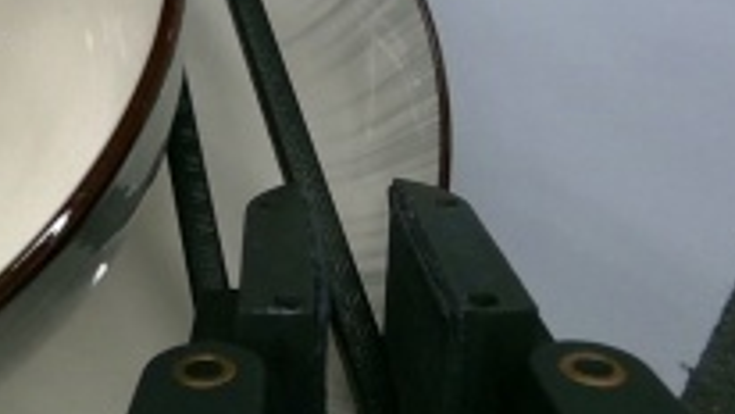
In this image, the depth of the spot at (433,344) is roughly 7.9 cm.
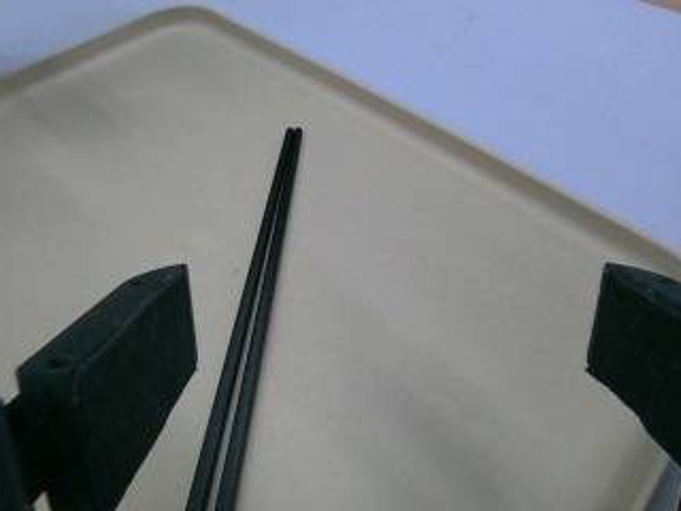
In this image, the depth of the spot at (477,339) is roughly 17.2 cm.
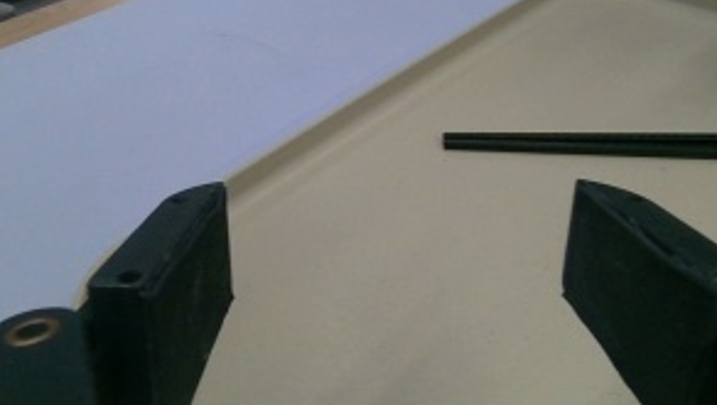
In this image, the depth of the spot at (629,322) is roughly 8.6 cm.
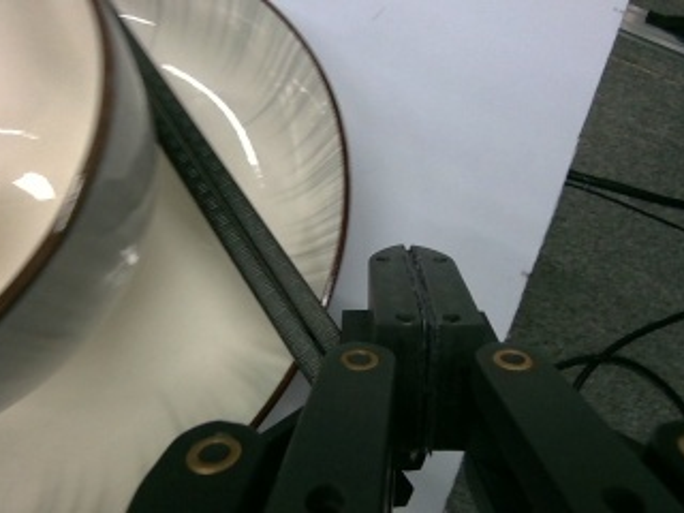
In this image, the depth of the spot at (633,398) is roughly 76.0 cm.
